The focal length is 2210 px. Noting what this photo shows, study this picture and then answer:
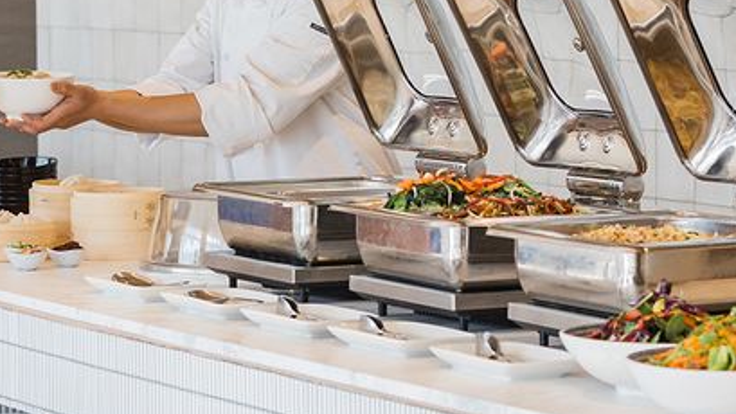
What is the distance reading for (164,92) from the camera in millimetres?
5020

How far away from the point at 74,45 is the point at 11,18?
826 mm

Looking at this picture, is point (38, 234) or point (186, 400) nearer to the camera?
point (186, 400)

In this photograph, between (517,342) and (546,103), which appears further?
(546,103)

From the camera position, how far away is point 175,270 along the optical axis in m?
4.03

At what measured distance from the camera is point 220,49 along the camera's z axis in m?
4.99

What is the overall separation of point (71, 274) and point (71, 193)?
394 millimetres

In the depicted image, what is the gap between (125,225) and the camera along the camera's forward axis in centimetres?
433

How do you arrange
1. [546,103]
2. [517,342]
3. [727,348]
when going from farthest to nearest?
[546,103]
[517,342]
[727,348]

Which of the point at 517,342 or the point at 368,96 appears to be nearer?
the point at 517,342

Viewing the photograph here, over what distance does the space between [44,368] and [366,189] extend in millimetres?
673

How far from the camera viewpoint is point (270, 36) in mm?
4629

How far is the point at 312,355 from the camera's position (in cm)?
328

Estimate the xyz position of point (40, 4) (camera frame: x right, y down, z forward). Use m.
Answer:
(-1.22, -0.75, 8.20)

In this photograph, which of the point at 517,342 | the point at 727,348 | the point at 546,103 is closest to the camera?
the point at 727,348

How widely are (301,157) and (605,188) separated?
3.84 ft

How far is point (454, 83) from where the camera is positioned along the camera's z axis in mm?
3902

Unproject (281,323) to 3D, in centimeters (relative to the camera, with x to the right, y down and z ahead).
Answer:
(-14, 18, 347)

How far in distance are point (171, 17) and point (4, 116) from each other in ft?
10.1

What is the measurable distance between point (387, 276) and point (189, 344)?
35 centimetres

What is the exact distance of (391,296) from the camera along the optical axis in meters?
3.55

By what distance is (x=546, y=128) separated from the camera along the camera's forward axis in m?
3.83

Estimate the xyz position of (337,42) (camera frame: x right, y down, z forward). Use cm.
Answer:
(-6, -31, 416)
